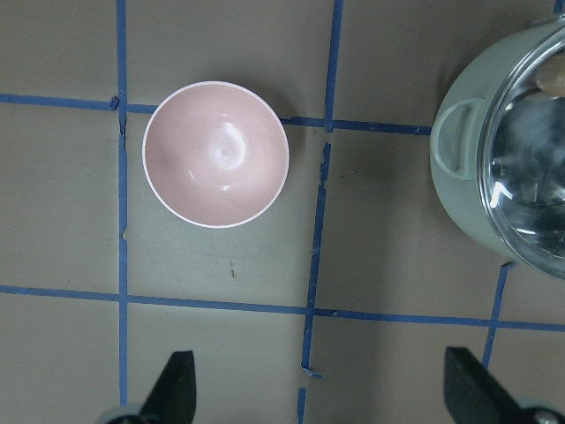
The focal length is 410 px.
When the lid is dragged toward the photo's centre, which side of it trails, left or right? right
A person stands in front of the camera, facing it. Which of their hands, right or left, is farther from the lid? right
